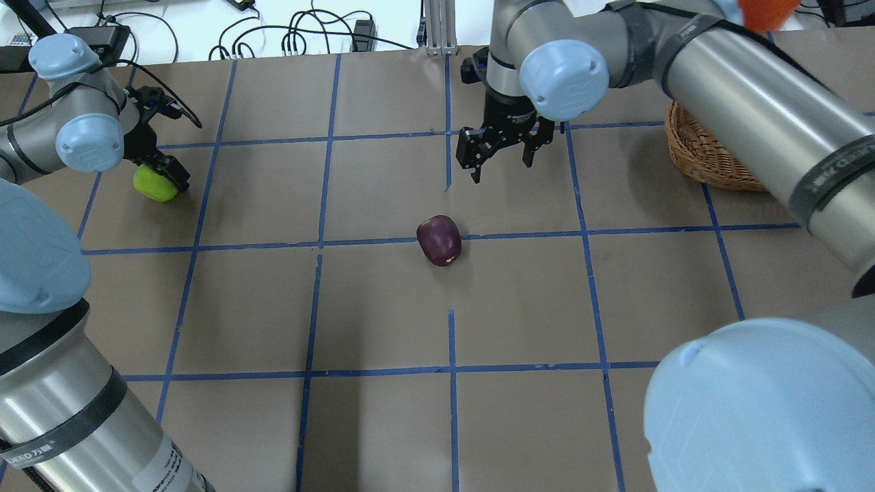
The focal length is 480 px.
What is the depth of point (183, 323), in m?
0.841
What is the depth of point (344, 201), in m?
0.935
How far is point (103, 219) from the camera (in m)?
0.944
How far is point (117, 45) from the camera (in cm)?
123.0
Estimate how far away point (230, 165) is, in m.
0.984
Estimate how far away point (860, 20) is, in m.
1.085
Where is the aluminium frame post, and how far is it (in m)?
(439, 15), 0.975 m
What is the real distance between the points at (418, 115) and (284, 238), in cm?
37.2
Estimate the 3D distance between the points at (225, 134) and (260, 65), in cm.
20.0
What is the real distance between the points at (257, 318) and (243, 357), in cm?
6.9
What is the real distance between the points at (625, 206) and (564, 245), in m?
0.145
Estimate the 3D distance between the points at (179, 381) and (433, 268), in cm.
46.8
